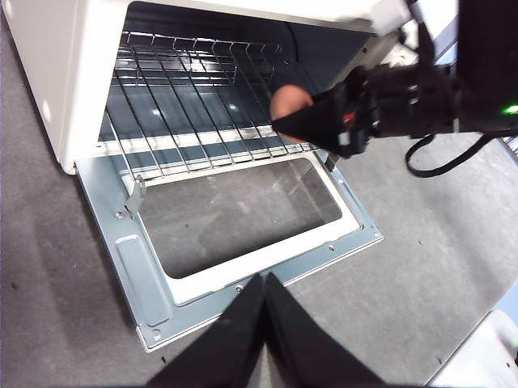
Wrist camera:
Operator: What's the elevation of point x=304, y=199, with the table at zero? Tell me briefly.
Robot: Its height is 0 millimeters.
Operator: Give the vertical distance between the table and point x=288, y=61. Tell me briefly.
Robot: Its height is 79 millimeters.
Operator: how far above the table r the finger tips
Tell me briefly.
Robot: I'd estimate 212 millimeters.
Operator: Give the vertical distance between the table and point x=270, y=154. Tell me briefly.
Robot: Its height is 42 millimeters.
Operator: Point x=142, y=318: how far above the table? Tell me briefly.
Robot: Its height is 31 millimeters.
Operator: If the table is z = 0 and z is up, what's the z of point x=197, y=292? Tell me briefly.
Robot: It's 31 millimeters up.
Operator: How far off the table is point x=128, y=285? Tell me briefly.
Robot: Its height is 32 millimeters.
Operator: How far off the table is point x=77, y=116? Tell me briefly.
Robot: Its height is 99 millimeters.
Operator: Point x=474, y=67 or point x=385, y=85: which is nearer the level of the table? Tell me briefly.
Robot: It's point x=385, y=85.
